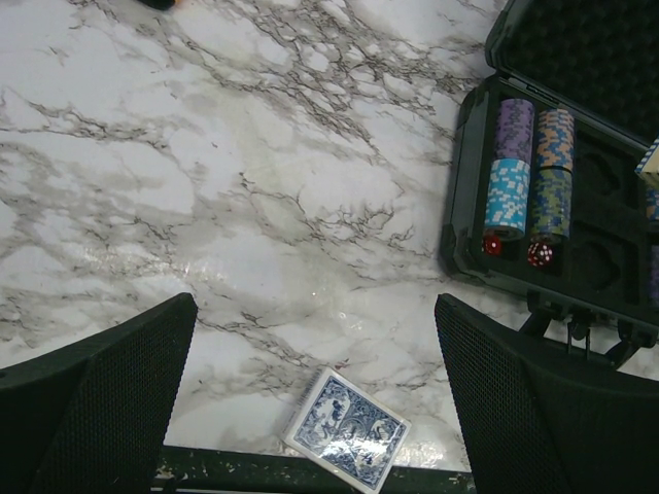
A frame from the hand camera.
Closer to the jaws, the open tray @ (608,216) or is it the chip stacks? chip stacks
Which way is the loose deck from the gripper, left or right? right
